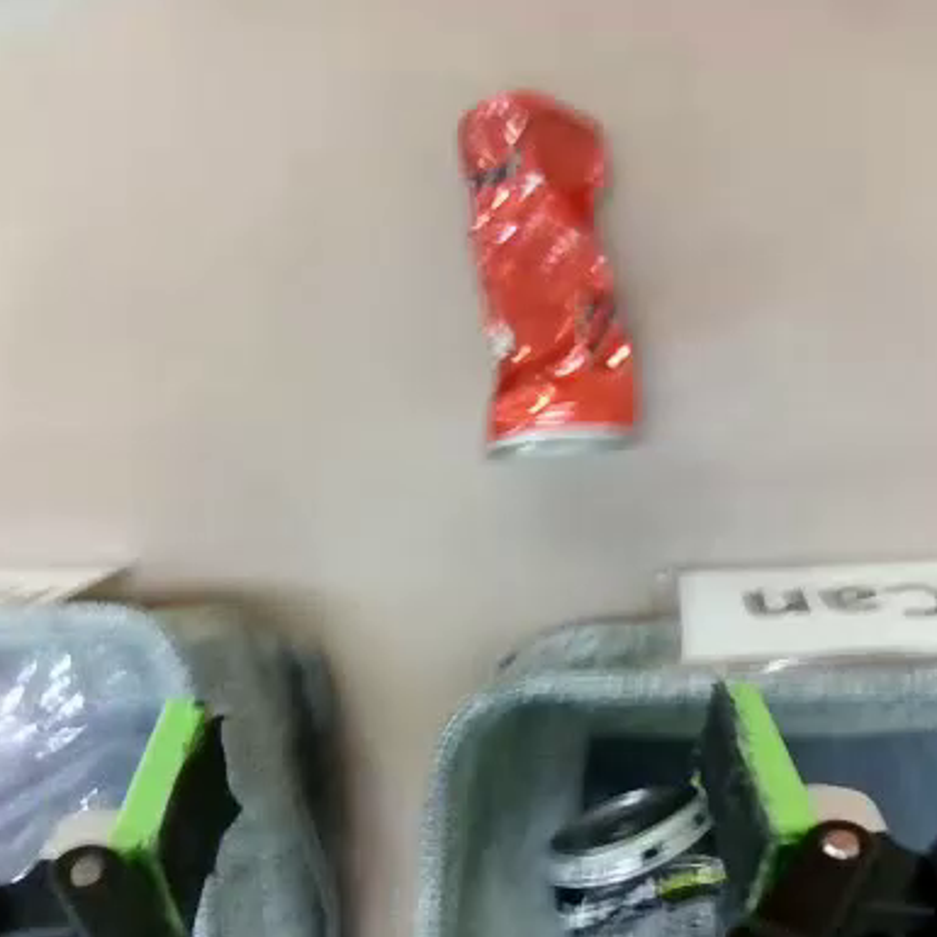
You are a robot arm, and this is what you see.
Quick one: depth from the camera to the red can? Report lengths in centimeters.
I'd say 28.2cm.
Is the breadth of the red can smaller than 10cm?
yes
